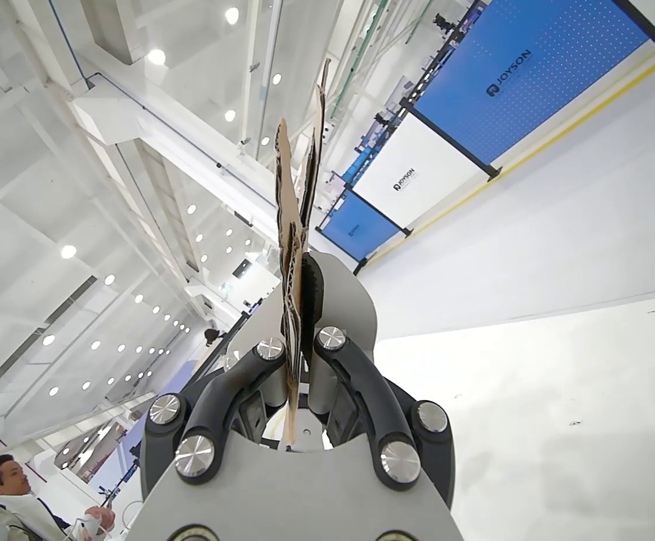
<question>camera to the point at (133,187) distance pls
In cm, please.</question>
<answer>Around 368 centimetres</answer>
<question>camera to the point at (66,229) distance pls
In cm, please.</question>
<answer>Around 341 centimetres</answer>
<question>camera to the point at (387,220) distance pls
In cm, please.</question>
<answer>Around 396 centimetres</answer>
